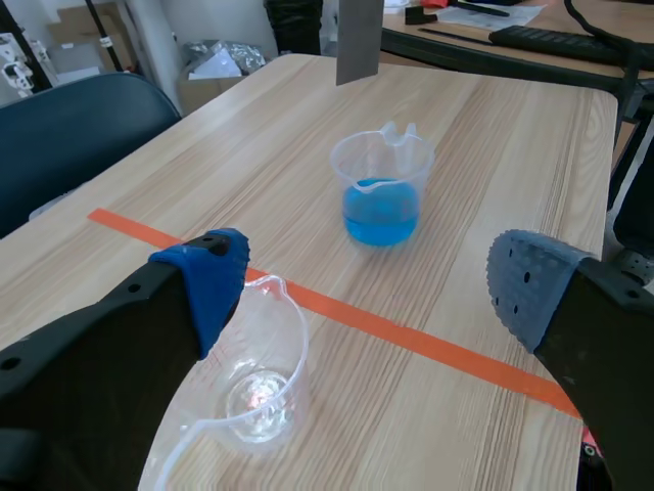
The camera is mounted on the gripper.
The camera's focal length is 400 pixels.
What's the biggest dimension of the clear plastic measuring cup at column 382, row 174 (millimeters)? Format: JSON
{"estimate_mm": 112}
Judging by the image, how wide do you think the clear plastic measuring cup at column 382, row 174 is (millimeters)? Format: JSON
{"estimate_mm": 76}
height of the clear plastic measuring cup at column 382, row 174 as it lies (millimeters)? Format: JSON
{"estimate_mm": 88}
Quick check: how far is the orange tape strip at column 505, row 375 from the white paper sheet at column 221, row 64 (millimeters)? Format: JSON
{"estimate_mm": 2365}
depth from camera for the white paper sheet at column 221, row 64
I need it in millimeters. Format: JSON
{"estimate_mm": 2232}
